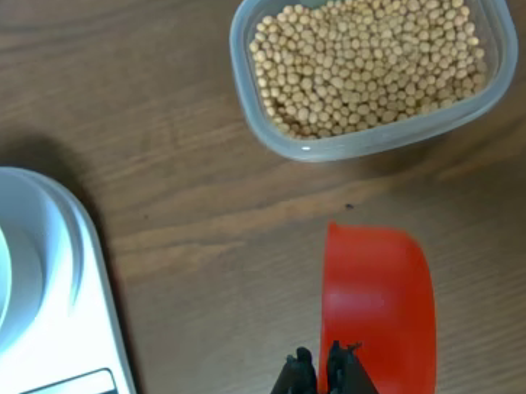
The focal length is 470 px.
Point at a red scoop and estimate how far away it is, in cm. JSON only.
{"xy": [378, 303], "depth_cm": 11.2}
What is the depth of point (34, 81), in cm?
36.8
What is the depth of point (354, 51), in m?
0.292
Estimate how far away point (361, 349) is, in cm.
10.9
